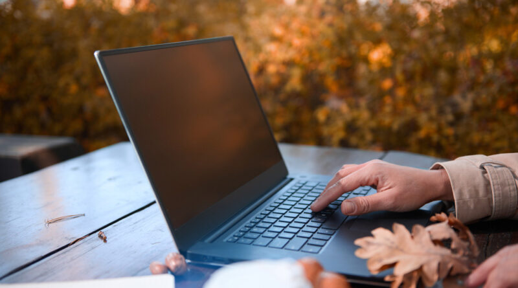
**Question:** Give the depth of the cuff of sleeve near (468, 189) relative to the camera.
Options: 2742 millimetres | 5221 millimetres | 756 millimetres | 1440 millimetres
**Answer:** 756 millimetres

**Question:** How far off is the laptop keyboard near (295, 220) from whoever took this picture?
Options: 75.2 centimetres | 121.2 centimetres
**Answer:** 75.2 centimetres

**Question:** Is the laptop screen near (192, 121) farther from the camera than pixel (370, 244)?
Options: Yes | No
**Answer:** Yes

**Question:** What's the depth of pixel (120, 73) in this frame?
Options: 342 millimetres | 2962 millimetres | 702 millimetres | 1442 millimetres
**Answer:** 702 millimetres

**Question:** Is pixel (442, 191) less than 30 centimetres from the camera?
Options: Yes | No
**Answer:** No

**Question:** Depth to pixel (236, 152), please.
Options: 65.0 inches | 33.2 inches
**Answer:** 33.2 inches

